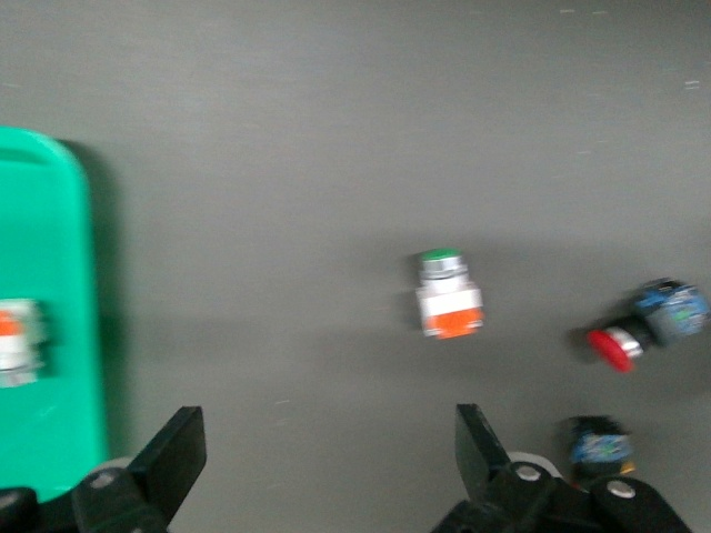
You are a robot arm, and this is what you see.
Operator: Pick right or left: which side of the gripper is the loose white-grey button at <449, 295> on in the image?
A) right B) left
Robot: A
Operator: Direction check: does moving the tray at <51, 222> to the loose white-grey button at <449, 295> mean going left or right in the image?
A) left B) right
Robot: B
